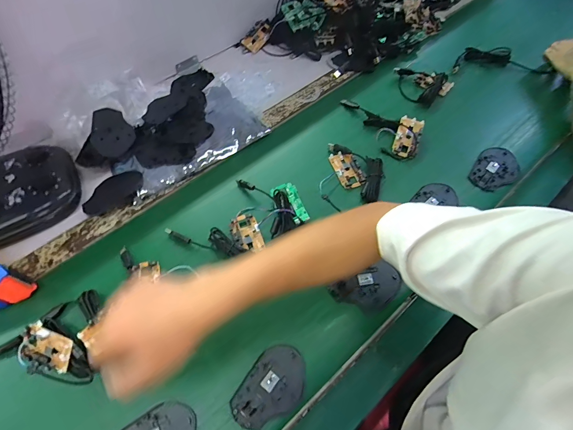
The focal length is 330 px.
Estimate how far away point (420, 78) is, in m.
0.69
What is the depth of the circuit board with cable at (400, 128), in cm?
63.7
